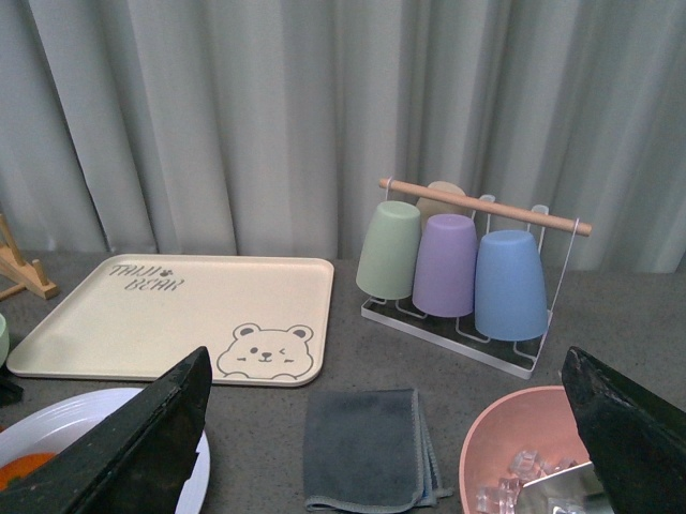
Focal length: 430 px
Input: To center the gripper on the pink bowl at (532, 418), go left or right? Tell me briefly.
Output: Easy: right.
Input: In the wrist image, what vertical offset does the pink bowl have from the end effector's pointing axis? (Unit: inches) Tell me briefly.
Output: About 9.0 inches down.
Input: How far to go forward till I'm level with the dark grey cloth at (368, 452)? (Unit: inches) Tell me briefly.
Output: Roughly 7.3 inches ahead of the tips.
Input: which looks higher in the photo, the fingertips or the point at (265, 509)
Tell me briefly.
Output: In the photo, the fingertips appear higher than the point at (265, 509).
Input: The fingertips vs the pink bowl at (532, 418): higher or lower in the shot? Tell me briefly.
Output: The fingertips are higher in the shot.
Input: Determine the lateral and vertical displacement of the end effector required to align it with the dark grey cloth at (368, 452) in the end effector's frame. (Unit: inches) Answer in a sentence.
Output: Go 0.6 inches right and 11.4 inches down.
